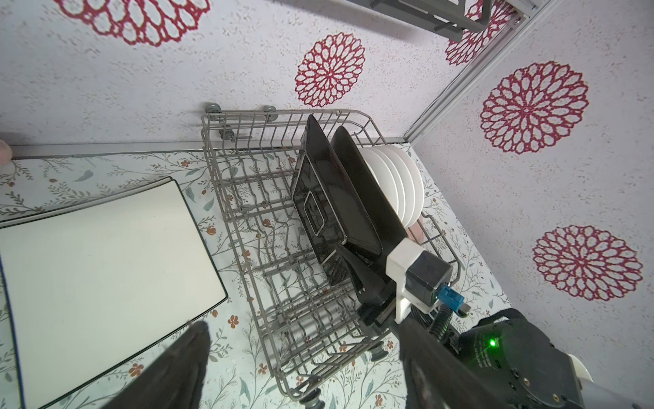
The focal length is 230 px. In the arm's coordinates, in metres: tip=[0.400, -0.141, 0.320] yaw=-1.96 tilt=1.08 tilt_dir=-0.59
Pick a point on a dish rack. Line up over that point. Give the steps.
Dish rack: at (312, 334)
Spot straight below the gripper: (230, 355)
Offset right in the picture ~ 0.131 m
Offset up in the picture ~ 0.028 m
Picture right, in the arm's axes = (cos(yaw), sin(yaw)) = (cos(-1.96), sin(-1.96)) = (-0.379, -0.925)
Picture up, in the arm's axes = (-sin(yaw), cos(yaw)) = (0.925, -0.379)
Move = offset right * picture right + offset up * picture up = 0.131 * (-0.379, -0.925) + 0.028 * (0.925, -0.379) = (-0.024, -0.132) m
Target = tip + move = (0.400, -0.141) + (-0.024, -0.132) = (0.376, -0.273) m
Distance to move = sqrt((-0.024)**2 + (-0.132)**2) = 0.134 m
Already lined up (within 0.02 m)? 0.134 >= 0.02, so no
